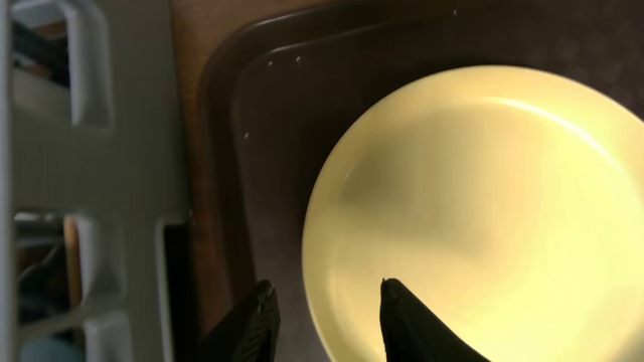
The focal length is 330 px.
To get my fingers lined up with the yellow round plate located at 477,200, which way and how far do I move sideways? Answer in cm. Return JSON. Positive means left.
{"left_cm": -8}
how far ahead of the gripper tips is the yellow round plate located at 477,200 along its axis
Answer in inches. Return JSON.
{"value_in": 3}
